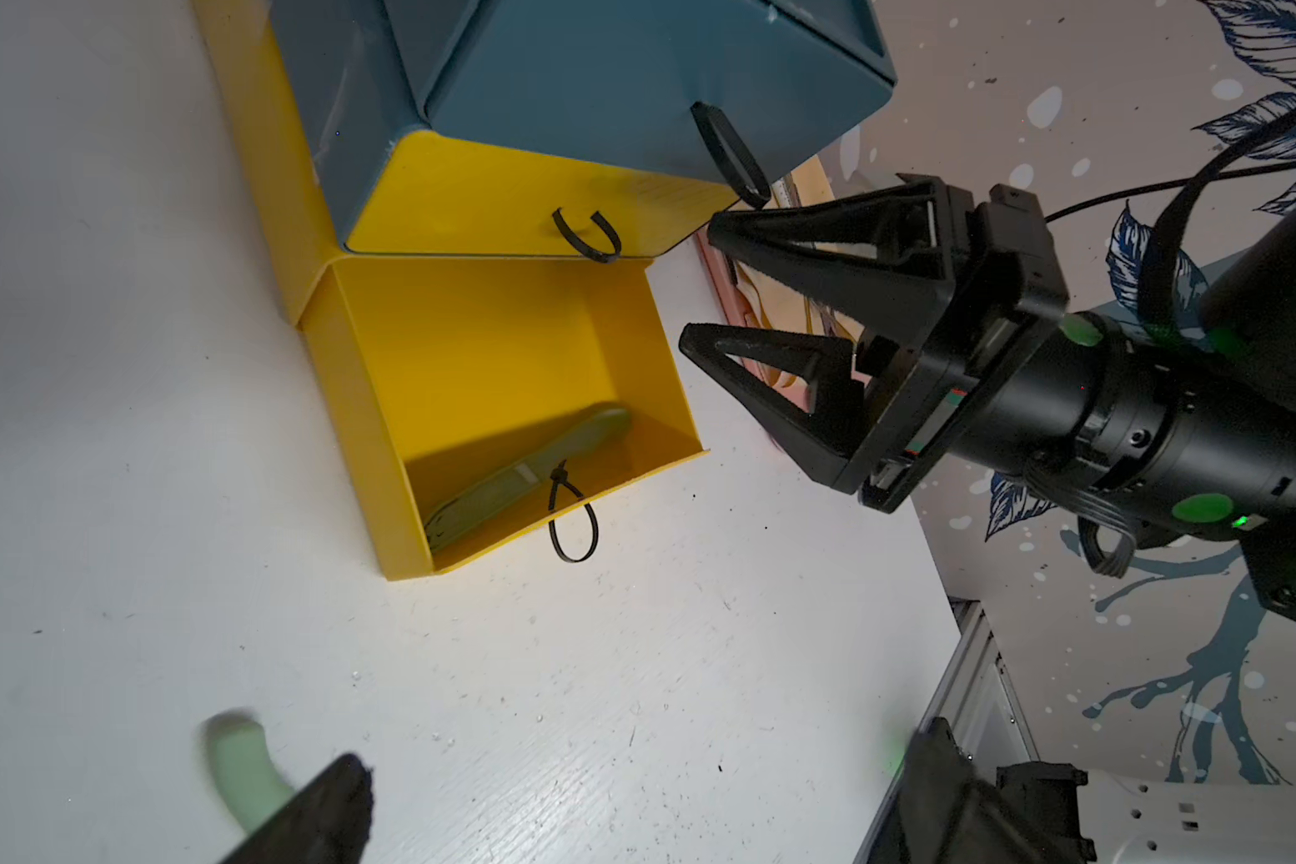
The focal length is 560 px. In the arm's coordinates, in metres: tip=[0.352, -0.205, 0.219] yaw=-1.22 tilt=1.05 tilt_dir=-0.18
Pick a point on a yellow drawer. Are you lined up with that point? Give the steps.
Yellow drawer: at (364, 434)
Going straight down, the gripper lands at: (318, 726)
Offset right in the picture ≈ -0.012 m (as if seen from straight overhead; perspective puts the point's pixel right of the landing spot)
Offset up in the picture ≈ 0.109 m
Picture right, in the arm's axes = (cos(yaw), sin(yaw)) = (cos(-1.22), sin(-1.22)) = (0.344, -0.939)
Picture up, in the arm's axes = (-sin(yaw), cos(yaw)) = (0.939, 0.344)
Move = offset right × picture right + offset up × picture up = -0.012 × (0.344, -0.939) + 0.109 × (0.939, 0.344) = (0.098, 0.049) m
Goal = tip + move = (0.352, -0.205) + (0.098, 0.049) = (0.450, -0.156) m
Length of the move = √(0.098² + 0.049²) = 0.110 m
Lined up (within 0.02 m)? 0.110 ≥ 0.02, so no
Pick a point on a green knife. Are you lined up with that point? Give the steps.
Green knife: at (529, 478)
Going straight down, the gripper lands at: (318, 726)
Offset right in the picture ≈ 0.081 m
Offset up in the picture ≈ 0.117 m
Picture right, in the arm's axes = (cos(yaw), sin(yaw)) = (cos(-1.22), sin(-1.22)) = (0.344, -0.939)
Picture up, in the arm's axes = (-sin(yaw), cos(yaw)) = (0.939, 0.344)
Move = offset right × picture right + offset up × picture up = 0.081 × (0.344, -0.939) + 0.117 × (0.939, 0.344) = (0.138, -0.036) m
Goal = tip + move = (0.352, -0.205) + (0.138, -0.036) = (0.490, -0.241) m
Length of the move = √(0.138² + (-0.036)²) = 0.143 m
Lined up (within 0.02 m)? 0.143 ≥ 0.02, so no
